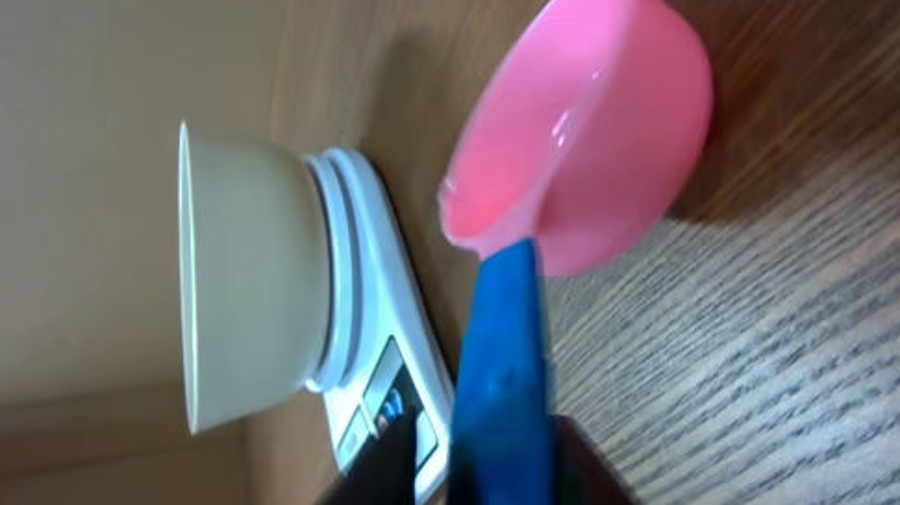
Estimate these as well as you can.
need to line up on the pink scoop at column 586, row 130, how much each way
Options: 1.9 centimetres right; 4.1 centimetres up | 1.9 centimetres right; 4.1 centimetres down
1.9 centimetres right; 4.1 centimetres up
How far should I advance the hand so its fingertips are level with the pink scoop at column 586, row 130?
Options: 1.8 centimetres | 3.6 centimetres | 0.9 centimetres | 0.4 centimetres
3.6 centimetres
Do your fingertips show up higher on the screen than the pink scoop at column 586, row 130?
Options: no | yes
no
